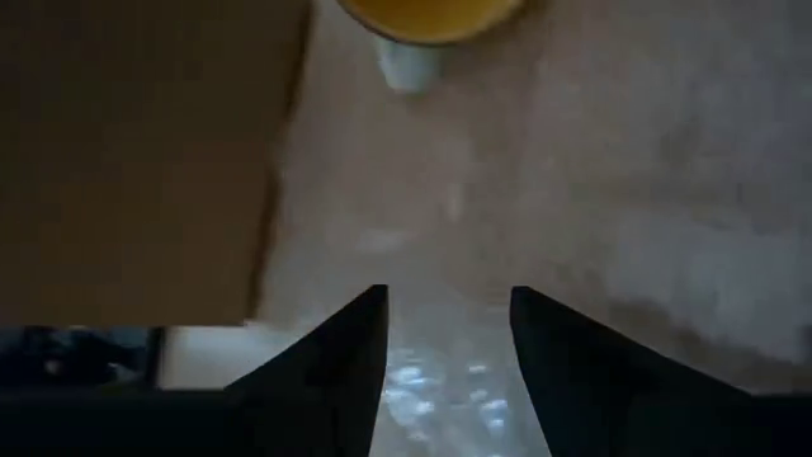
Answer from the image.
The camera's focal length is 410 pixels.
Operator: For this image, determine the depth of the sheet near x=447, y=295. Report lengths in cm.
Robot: 14.8 centimetres.
